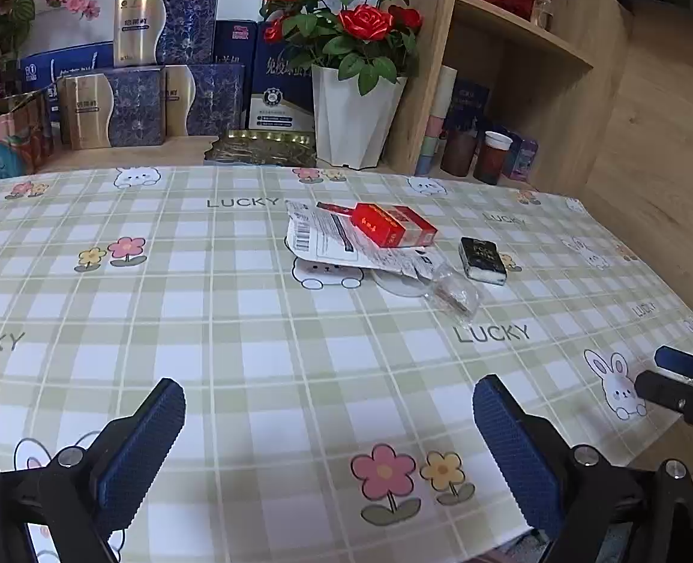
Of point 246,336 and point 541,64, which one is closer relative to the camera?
point 246,336

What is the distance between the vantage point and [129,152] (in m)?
0.608

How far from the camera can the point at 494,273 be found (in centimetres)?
39.5

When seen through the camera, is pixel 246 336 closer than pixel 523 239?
Yes

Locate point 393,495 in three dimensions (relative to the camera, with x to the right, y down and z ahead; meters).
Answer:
(0.030, 0.130, 0.197)

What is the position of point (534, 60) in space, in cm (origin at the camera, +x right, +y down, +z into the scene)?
(51.5, -58.4, 76.7)

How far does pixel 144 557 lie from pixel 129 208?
0.386 meters

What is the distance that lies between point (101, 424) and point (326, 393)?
0.156 metres

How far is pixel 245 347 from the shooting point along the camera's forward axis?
268mm

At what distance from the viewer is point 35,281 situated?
0.262 meters

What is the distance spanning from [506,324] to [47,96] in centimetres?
90.1

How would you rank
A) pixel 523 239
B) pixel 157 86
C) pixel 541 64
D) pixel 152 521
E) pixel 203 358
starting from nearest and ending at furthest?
pixel 152 521
pixel 203 358
pixel 523 239
pixel 157 86
pixel 541 64

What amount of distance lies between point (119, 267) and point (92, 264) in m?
0.033

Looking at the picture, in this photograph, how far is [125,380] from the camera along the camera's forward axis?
218 millimetres

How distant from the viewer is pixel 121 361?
229mm

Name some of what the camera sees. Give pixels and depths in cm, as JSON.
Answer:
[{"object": "torn white label paper", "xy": [329, 245], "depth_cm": 33.7}, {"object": "gold tray", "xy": [263, 146], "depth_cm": 70.0}, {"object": "small black box", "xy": [482, 260], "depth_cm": 40.2}, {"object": "table", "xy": [269, 356], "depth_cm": 26.6}, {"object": "red box", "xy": [392, 224], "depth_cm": 38.5}, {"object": "wooden shelf", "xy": [509, 26], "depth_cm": 56.6}]

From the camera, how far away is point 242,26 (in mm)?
630

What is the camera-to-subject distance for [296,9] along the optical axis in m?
0.514
